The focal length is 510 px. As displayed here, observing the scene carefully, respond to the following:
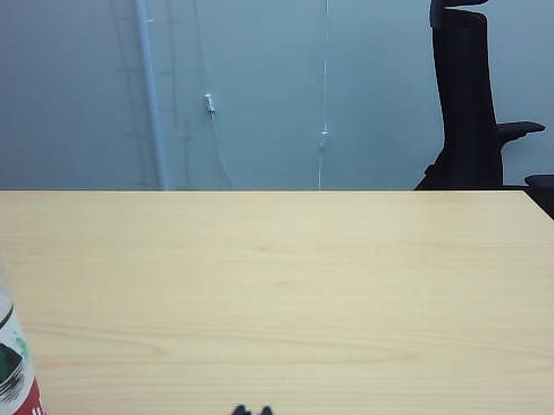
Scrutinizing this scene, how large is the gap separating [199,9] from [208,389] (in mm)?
1619

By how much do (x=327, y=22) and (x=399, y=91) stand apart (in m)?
0.33

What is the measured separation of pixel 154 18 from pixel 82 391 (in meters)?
1.63

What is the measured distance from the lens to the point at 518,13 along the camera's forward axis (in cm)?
164.3

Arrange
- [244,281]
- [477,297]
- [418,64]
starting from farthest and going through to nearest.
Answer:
[418,64] > [244,281] > [477,297]

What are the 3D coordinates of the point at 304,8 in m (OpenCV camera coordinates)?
(0.092, -0.650, 1.718)

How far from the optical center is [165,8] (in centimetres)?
177.1

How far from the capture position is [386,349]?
0.39m

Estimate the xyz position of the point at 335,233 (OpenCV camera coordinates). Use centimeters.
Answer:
(6.7, 2.9, 59.0)

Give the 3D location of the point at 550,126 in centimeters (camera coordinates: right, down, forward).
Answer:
(94.1, -28.0, 175.4)

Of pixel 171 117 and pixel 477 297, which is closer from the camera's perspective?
pixel 477 297

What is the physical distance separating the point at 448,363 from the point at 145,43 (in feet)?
5.55

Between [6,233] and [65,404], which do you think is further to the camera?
[6,233]

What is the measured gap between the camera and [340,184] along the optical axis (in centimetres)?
189.6

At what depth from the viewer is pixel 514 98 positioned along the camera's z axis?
1738mm

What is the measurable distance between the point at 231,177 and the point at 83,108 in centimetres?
57.5

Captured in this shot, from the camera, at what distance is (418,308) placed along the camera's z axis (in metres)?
0.44

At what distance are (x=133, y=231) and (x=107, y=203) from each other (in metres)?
0.12

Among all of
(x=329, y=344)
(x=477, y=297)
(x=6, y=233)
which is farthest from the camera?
(x=6, y=233)

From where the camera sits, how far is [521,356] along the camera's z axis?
0.37 m

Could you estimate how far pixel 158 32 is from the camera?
5.903 feet

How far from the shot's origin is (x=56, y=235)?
0.62 metres

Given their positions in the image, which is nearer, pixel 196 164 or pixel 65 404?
pixel 65 404
